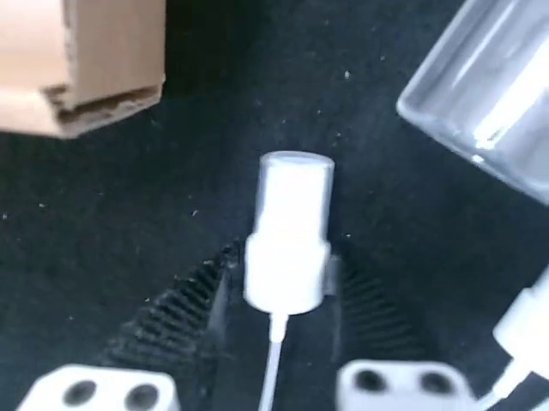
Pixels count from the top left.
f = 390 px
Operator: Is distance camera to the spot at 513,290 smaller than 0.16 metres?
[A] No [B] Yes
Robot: B
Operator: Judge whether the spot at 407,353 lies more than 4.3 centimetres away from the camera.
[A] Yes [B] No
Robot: A
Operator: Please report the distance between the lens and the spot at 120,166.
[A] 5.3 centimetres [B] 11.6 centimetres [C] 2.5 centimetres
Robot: B
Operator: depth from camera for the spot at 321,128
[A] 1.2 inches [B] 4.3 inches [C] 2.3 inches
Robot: B
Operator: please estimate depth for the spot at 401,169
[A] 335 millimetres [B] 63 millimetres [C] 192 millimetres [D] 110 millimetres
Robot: D
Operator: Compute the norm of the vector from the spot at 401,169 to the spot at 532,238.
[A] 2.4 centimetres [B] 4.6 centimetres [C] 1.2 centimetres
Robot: B
